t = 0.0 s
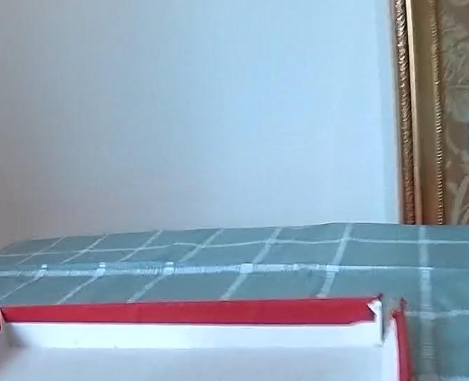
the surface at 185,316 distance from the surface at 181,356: 3.0 cm
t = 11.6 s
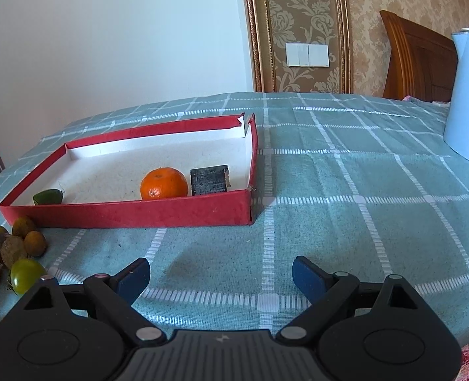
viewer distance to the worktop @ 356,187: 23.7 cm
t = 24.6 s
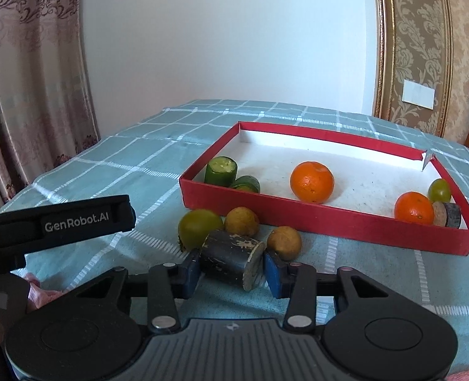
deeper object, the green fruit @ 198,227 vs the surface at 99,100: The surface at 99,100
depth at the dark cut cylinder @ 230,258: 13.3 cm
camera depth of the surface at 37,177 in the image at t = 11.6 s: 28.6 cm
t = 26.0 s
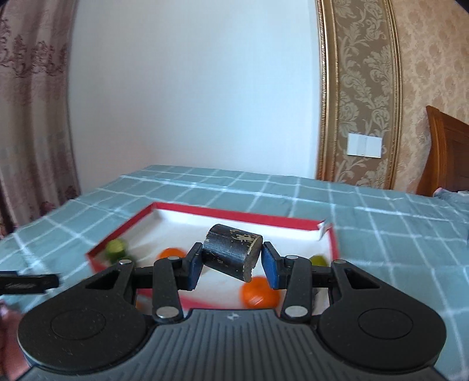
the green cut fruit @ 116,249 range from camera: 27.2 cm
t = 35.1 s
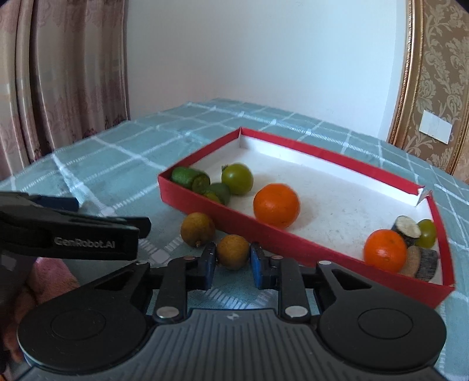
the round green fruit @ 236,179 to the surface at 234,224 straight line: 6.1 cm
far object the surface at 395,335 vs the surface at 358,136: The surface at 358,136
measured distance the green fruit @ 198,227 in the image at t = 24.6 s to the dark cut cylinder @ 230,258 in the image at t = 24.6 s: 4.2 cm
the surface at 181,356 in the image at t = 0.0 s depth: 35.9 cm
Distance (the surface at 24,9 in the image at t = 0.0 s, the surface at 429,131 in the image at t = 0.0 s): 78.1 cm
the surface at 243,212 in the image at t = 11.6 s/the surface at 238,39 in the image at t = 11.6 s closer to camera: The surface at 243,212 in the image at t = 11.6 s
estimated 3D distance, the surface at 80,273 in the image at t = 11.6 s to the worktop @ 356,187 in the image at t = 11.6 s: 27.3 cm
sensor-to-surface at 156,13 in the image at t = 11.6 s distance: 69.8 cm
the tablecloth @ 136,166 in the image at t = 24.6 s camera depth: 32.1 cm
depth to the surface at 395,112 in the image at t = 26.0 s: 71.3 cm
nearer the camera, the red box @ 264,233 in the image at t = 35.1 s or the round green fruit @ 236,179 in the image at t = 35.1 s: The red box
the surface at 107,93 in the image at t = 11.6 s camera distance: 81.6 cm
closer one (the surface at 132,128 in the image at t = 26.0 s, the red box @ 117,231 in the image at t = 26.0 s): The red box @ 117,231 in the image at t = 26.0 s
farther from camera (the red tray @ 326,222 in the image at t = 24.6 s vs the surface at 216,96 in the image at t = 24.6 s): The surface at 216,96 in the image at t = 24.6 s
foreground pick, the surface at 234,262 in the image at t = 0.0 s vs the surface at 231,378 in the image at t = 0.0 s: The surface at 231,378 in the image at t = 0.0 s
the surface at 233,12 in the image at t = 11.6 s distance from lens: 74.4 cm
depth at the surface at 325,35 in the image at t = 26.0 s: 62.6 cm
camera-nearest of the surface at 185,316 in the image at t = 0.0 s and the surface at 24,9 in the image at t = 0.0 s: The surface at 185,316 in the image at t = 0.0 s
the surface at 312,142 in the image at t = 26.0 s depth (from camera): 87.9 cm
